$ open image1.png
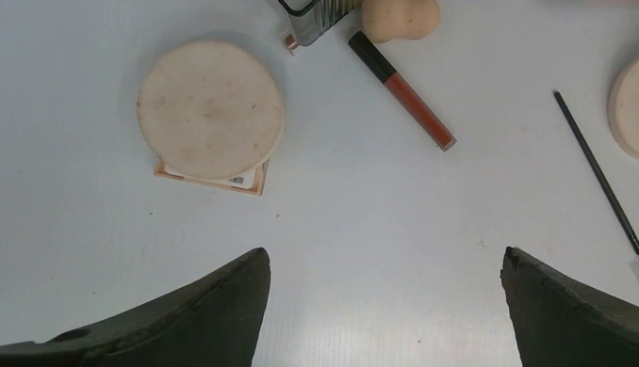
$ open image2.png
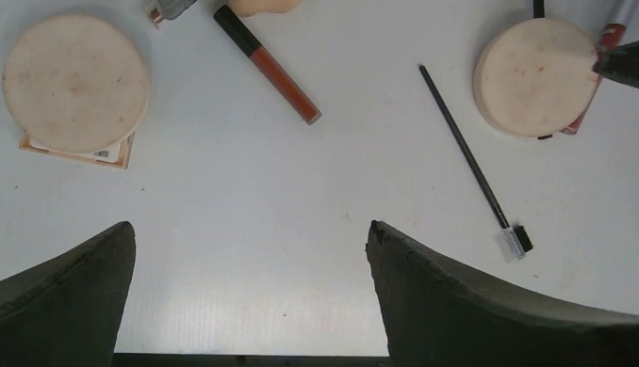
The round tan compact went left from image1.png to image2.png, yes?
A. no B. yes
B
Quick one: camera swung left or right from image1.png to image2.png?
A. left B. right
B
